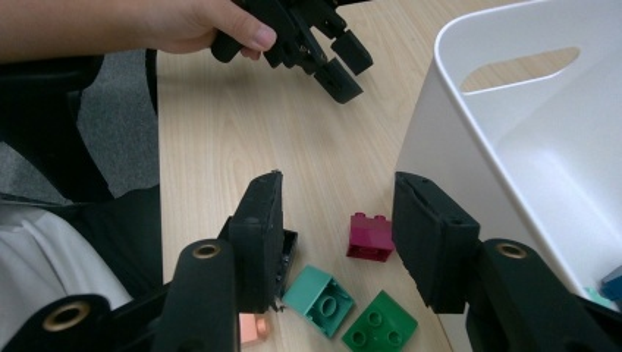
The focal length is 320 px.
[request] Find out if the maroon brick at [370, 236] is farther than 37 centimetres from the camera
Answer yes or no.
[reply] no
[request] how far away is the spot at pixel [602, 34] from the camera in this shot
[reply] 19.6 centimetres
[request] What's the distance between the maroon brick at [370, 236] and the spot at pixel [119, 96]?
[reply] 126.7 centimetres
[request] What's the camera depth reading for the spot at pixel [404, 179]?
[reply] 9.7 centimetres
[request] Estimate how far the spot at pixel [121, 187] lies from the spot at pixel [602, 34] in the physical scene.
[reply] 111.2 centimetres
[request] Which of the spot at pixel [207, 226] and the spot at pixel [119, 96] is at the greater distance from the camera?
[reply] the spot at pixel [119, 96]
